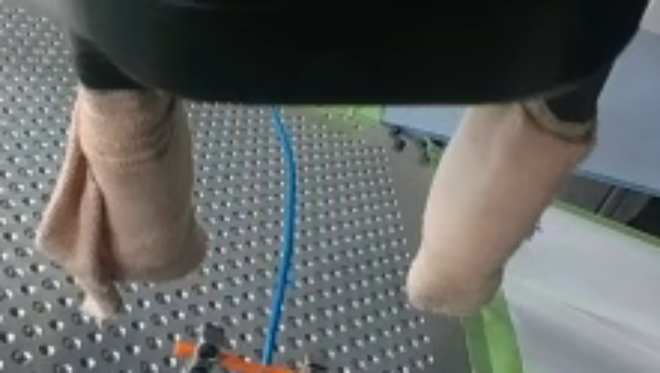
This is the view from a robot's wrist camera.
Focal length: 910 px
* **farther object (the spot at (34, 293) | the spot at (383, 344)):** the spot at (383, 344)
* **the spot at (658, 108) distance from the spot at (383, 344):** 678 millimeters
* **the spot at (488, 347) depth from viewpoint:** 604 millimeters
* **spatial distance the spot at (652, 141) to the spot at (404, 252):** 461 millimeters
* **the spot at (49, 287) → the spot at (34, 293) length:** 15 millimeters
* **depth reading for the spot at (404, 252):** 672 millimeters
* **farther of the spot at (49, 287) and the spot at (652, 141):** the spot at (652, 141)
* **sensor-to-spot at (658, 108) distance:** 1103 millimeters
